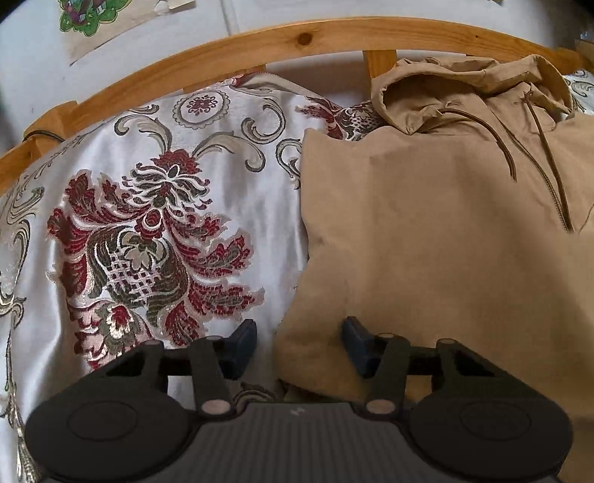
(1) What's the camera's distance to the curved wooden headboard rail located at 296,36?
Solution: I'd say 30.7 centimeters.
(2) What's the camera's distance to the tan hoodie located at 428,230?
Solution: I'd say 19.9 centimeters.
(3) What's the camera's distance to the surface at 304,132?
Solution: I'd say 28.2 centimeters.
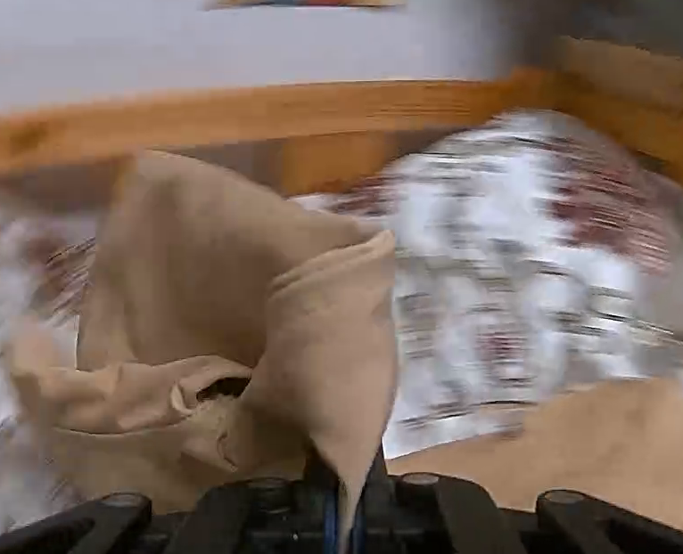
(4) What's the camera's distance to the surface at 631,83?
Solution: I'd say 73.0 centimeters.
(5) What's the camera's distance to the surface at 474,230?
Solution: I'd say 62.4 centimeters.
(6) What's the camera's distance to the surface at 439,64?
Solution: I'd say 82.0 centimeters.
